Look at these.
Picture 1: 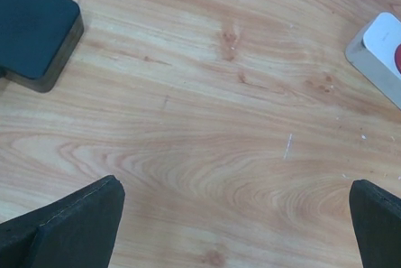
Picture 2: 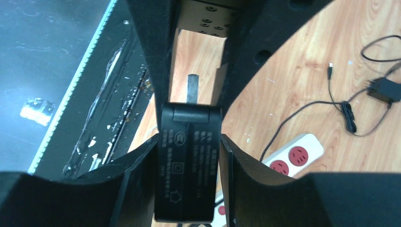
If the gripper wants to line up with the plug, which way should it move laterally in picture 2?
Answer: right
